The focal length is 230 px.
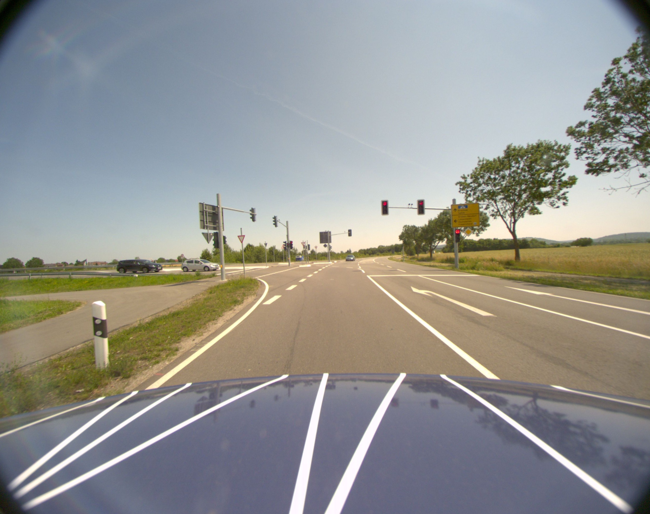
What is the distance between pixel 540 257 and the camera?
27.4 meters

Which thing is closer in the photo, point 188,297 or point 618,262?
point 188,297

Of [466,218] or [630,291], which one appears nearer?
[630,291]

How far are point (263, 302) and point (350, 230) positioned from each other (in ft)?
121

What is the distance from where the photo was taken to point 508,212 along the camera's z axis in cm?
2628

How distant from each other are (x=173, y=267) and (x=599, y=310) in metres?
43.5

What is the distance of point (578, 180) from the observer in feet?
66.0

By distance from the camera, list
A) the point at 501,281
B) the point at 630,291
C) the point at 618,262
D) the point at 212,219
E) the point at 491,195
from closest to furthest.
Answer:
the point at 630,291, the point at 501,281, the point at 212,219, the point at 618,262, the point at 491,195

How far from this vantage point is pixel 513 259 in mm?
26321

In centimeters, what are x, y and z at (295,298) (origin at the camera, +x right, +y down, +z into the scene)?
(-119, 151, 881)

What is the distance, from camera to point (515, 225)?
24.1 metres

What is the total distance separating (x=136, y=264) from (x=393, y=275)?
29.3m

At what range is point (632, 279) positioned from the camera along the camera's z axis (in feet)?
43.0

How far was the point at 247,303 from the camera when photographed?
8308 millimetres

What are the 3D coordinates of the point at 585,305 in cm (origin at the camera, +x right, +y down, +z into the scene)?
(767, 136, 675)

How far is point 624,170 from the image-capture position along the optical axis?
13.2 meters

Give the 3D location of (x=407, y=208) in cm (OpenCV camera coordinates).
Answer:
(719, -452, 2027)

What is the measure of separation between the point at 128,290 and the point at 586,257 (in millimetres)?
40517

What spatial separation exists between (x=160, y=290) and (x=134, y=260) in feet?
60.9

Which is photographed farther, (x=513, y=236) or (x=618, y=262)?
(x=513, y=236)

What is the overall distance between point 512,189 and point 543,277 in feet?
44.0

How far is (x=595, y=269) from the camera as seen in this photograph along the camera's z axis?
16.4 m

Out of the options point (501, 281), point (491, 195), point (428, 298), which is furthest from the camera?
point (491, 195)
